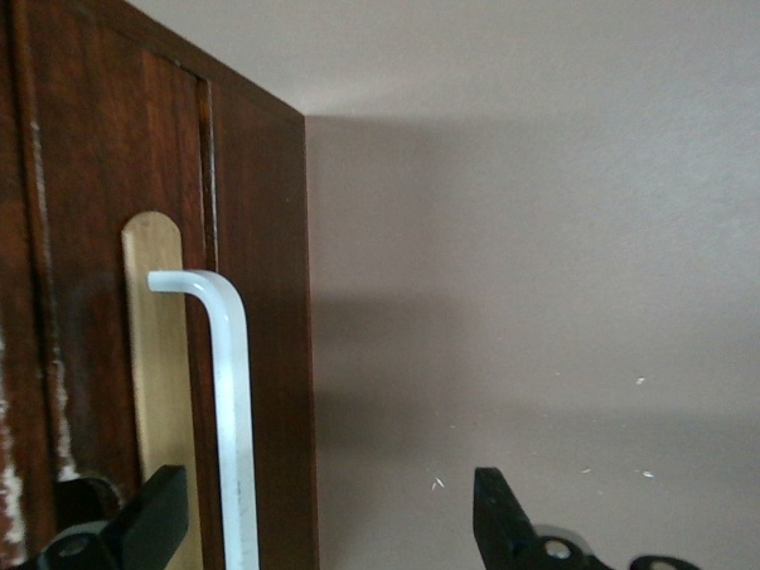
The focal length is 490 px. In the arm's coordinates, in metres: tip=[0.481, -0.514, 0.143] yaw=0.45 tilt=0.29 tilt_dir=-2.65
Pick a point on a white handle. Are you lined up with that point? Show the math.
White handle: pixel (233, 418)
Where the gripper would land: (412, 382)
Error right in the picture ~ -0.029 m
Error up in the picture ~ 0.027 m (measured parallel to the ground, though from here the point appears below the landing spot)
Picture right, in the arm's axes = (cos(yaw), sin(yaw)) = (cos(0.45), sin(0.45)) = (0.900, 0.435)
Picture up, in the arm's axes = (-sin(yaw), cos(yaw)) = (-0.435, 0.900)
Move = error right * picture right + error up * picture up = -0.029 * (0.900, 0.435) + 0.027 * (-0.435, 0.900) = (-0.038, 0.012) m
New position = tip + move = (0.481, -0.514) + (-0.038, 0.012) = (0.443, -0.502) m
Length of the move = sqrt((-0.038)**2 + 0.012**2) = 0.040 m
Lined up (within 0.02 m)? 0.040 >= 0.02, so no
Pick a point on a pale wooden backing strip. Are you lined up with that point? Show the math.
Pale wooden backing strip: pixel (156, 366)
Where the gripper would land: (412, 382)
Error right in the picture ~ -0.054 m
Error up in the picture ~ 0.044 m
Picture right, in the arm's axes = (cos(yaw), sin(yaw)) = (cos(0.45), sin(0.45)) = (0.900, 0.435)
Picture up, in the arm's axes = (-sin(yaw), cos(yaw)) = (-0.435, 0.900)
Move = error right * picture right + error up * picture up = -0.054 * (0.900, 0.435) + 0.044 * (-0.435, 0.900) = (-0.068, 0.016) m
New position = tip + move = (0.481, -0.514) + (-0.068, 0.016) = (0.413, -0.498) m
Length of the move = sqrt((-0.068)**2 + 0.016**2) = 0.070 m
Lined up (within 0.02 m)? 0.070 >= 0.02, so no
